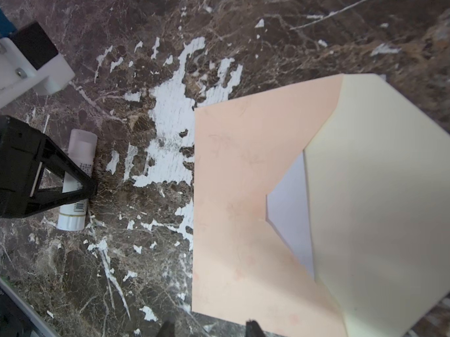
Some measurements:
tool tip to the letter ... 9 cm.
side offset from the jaws to the envelope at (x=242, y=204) ... Right by 3 cm.
fingertip plane to the envelope ... 8 cm.
